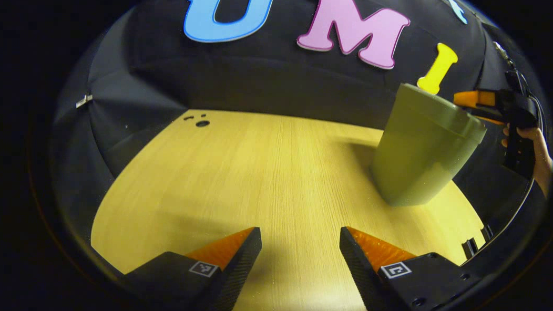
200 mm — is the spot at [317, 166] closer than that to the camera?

No.

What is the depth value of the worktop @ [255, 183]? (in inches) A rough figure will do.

The worktop @ [255, 183] sits about 14 in away.

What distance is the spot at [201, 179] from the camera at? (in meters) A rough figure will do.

Roughly 0.36 m.

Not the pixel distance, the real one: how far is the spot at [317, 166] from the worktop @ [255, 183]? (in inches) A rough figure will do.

Roughly 7 in in a straight line.

